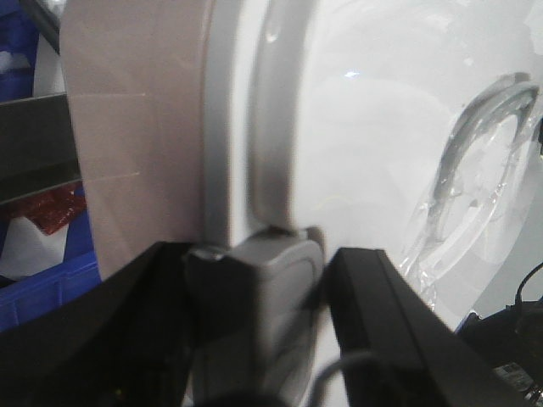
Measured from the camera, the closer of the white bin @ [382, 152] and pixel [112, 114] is pixel [112, 114].
